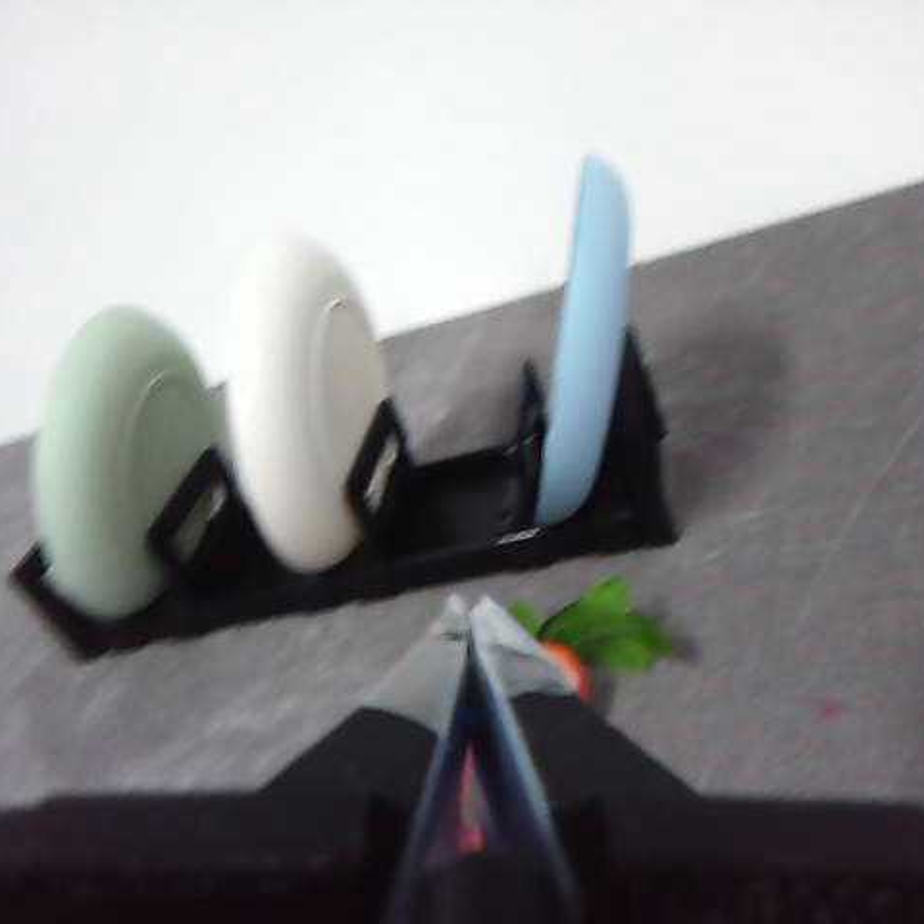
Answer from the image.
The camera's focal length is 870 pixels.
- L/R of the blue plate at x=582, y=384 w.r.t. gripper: right
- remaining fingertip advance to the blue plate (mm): 259
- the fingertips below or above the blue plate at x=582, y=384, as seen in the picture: below
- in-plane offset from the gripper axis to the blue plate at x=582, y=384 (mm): right 50 / down 37
